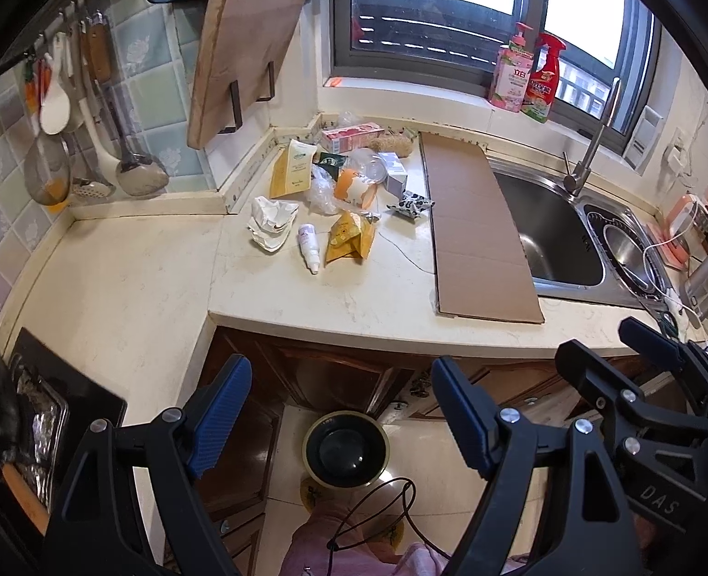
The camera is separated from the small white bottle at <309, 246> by 38.2 cm.
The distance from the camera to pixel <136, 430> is 6.1 cm.
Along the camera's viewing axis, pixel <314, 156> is 48.5 cm out.
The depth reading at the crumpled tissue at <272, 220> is 39.9 cm.
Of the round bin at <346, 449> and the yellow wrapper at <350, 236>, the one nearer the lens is the yellow wrapper.
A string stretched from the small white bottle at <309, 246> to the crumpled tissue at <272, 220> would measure 7.5 cm.
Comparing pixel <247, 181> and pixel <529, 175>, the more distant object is pixel <529, 175>.
